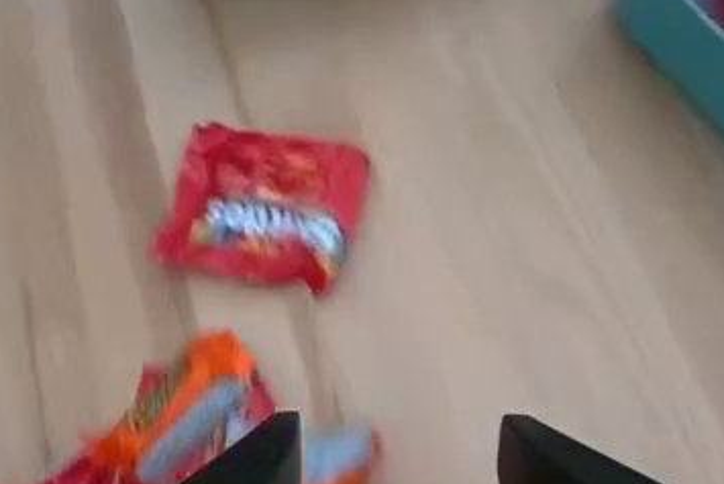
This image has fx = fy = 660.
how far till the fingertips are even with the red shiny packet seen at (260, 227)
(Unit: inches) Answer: 7.1 in.
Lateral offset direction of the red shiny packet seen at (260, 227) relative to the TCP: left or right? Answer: Left.
